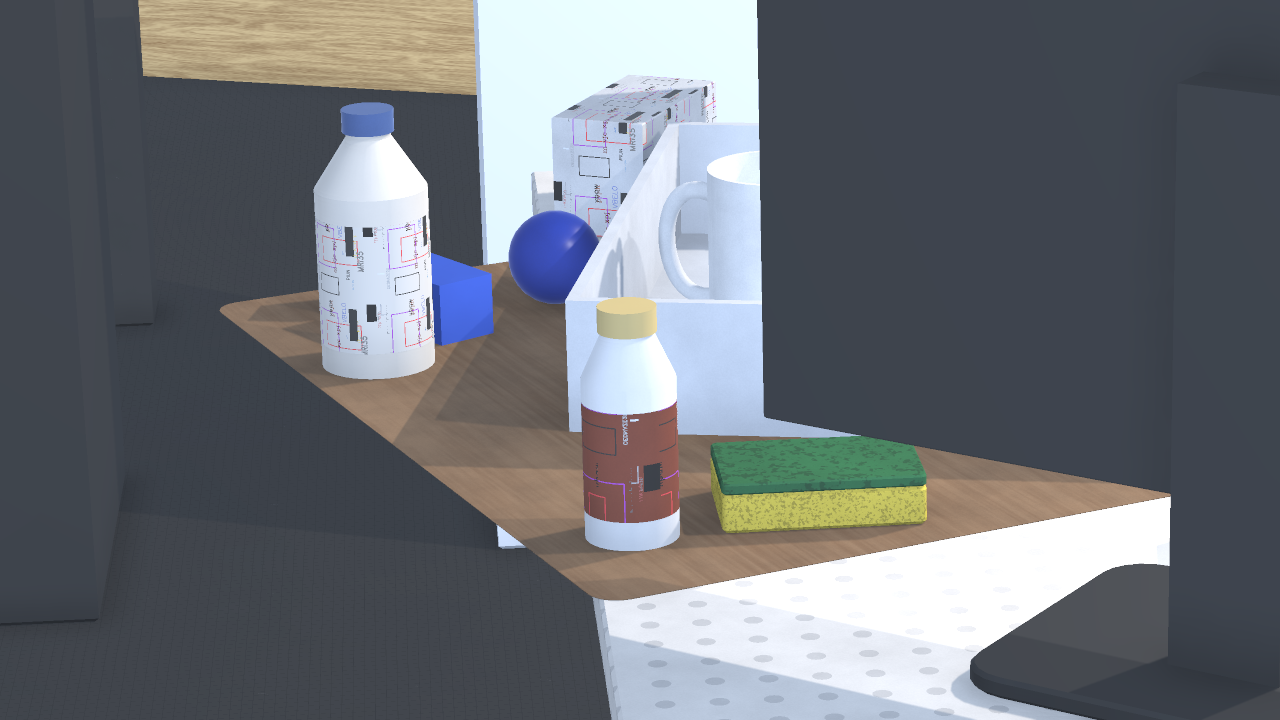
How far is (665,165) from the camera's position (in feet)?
7.929

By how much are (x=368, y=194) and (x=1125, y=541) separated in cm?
50.6

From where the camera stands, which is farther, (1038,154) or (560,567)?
(560,567)

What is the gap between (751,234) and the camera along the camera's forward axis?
2.183m

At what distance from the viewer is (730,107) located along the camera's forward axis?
3.628m

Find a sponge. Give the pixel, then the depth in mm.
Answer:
(817,484), 1957 mm

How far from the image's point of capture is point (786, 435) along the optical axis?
2.106m

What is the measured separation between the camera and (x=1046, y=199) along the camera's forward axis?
1.759 m

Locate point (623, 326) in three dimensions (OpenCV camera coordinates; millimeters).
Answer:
(-8, -17, 1916)

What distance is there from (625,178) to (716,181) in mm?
292

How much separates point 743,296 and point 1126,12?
1.722 feet

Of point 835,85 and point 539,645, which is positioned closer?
point 835,85

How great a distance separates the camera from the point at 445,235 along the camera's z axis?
483.1cm

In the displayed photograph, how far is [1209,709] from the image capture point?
5.591 feet

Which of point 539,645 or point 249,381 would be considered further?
point 249,381

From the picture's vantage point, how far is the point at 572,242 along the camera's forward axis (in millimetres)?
2329

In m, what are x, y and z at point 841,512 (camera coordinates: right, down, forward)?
(0.102, 0.077, 1.962)

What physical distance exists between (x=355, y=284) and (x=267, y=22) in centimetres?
345.9
